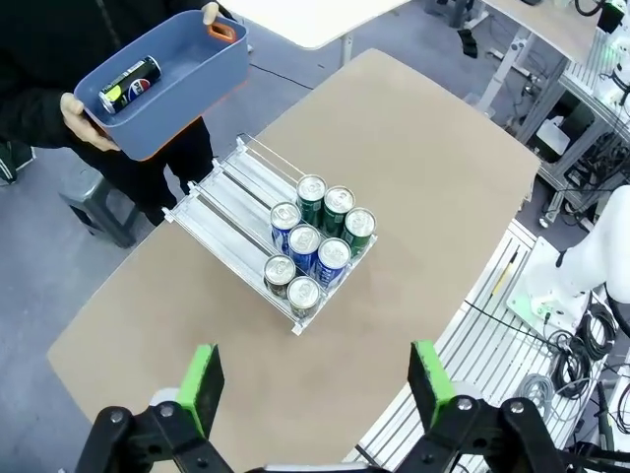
<question>Depth estimate for the surface at x=87, y=187, please. Measure in metres. Return JSON.</question>
<answer>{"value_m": 1.271}</answer>
<question>What's the depth to the dispenser at x=221, y=197? Measure in metres. Return JSON.</question>
<answer>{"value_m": 0.738}</answer>
<question>How far back from the lens is the surface at x=545, y=341? Measure in metres. Return JSON.</question>
<answer>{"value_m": 0.759}</answer>
<question>The surface at x=485, y=340 closer than 1.5 m to the lens? Return JSON.</question>
<answer>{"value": true}</answer>
<question>Find the distance between the surface at x=464, y=25 and the camera. Measure in metres. Return JSON.</question>
<answer>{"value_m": 2.384}</answer>
<question>Quick one: depth of the surface at x=193, y=409? Measure in metres. Return JSON.</question>
<answer>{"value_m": 0.110}</answer>
<question>Tell me how far into the scene the surface at x=420, y=317 sits, measured from the camera. Measure in metres. Return JSON.</question>
<answer>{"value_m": 0.667}</answer>
